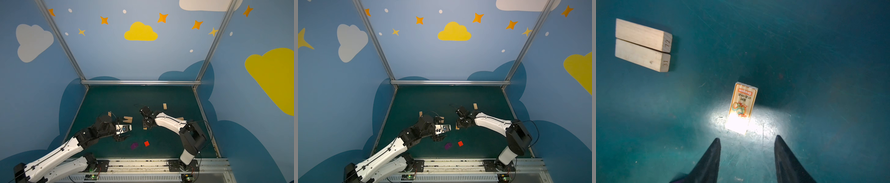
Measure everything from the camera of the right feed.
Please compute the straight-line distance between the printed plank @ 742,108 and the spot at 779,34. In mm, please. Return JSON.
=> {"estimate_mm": 99}
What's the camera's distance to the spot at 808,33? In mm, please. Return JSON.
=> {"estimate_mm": 119}
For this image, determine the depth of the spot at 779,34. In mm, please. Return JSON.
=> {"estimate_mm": 124}
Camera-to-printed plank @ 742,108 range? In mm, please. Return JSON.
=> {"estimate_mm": 135}
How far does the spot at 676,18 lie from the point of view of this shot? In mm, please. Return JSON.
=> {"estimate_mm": 139}
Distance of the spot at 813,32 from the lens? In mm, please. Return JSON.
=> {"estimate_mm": 118}
